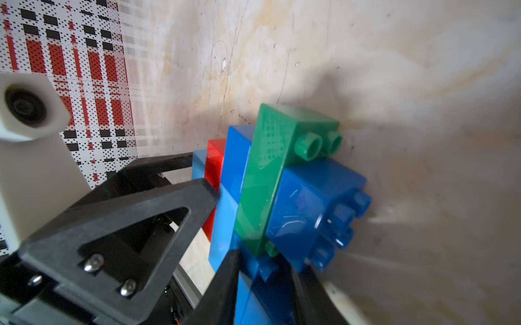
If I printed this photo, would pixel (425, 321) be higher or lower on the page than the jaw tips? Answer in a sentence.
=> In the photo, pixel (425, 321) appears lower than the jaw tips.
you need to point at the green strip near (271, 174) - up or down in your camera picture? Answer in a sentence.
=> In this camera frame, the fingers aim at the green strip near (271, 174) once they move up.
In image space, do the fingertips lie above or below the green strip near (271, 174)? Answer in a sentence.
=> In the image, the fingertips are below the green strip near (271, 174).
